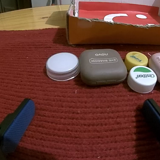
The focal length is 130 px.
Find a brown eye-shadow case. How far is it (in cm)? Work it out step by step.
Pixel: (102, 66)
Edge pixels: (79, 68), (125, 65)
Size in pixels = √((125 − 79)² + (68 − 65)²) = 46 px
Actual size ≈ 4.7 cm
Depth = focal length × actual size / size in pixels = 130 × 4.7 / 46 = 13.3 cm
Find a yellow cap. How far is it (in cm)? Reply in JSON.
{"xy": [136, 60], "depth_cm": 14.7}
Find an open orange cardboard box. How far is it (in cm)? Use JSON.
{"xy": [133, 37], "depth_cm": 18.3}
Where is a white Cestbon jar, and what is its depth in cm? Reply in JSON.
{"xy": [141, 79], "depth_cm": 12.1}
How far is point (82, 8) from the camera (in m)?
0.35
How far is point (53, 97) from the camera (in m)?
0.12
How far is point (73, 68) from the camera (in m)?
0.14
